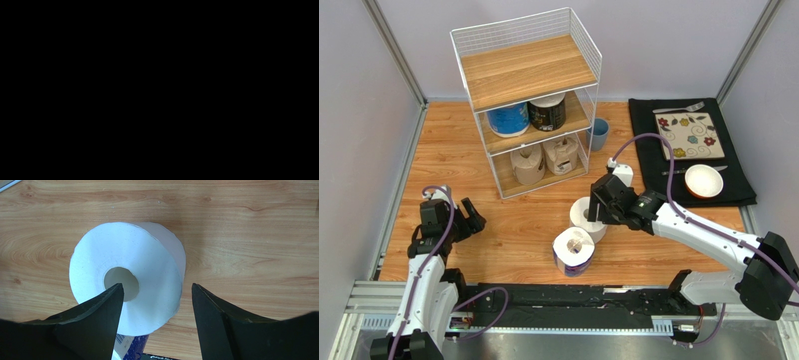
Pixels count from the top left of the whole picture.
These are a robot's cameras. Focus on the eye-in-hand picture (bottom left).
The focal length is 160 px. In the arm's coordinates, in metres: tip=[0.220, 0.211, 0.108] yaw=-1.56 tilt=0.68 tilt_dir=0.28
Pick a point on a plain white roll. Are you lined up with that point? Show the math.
Plain white roll: at (112, 259)
Going straight down, the gripper lands at: (156, 288)
Offset right in the picture ~ -0.039 m
Offset up in the picture ~ 0.027 m
Picture right, in the arm's axes = (cos(yaw), sin(yaw)) = (cos(-1.56), sin(-1.56)) = (0.011, -1.000)
Picture up, in the arm's axes = (-sin(yaw), cos(yaw)) = (1.000, 0.011)
Move = offset right * picture right + offset up * picture up = -0.039 * (0.011, -1.000) + 0.027 * (1.000, 0.011) = (0.027, 0.039) m
New position = tip + move = (0.220, 0.211) + (0.027, 0.039) = (0.247, 0.250) m
Length of the move = sqrt(0.027**2 + 0.039**2) = 0.047 m
Lined up (within 0.02 m)? 0.047 >= 0.02, so no
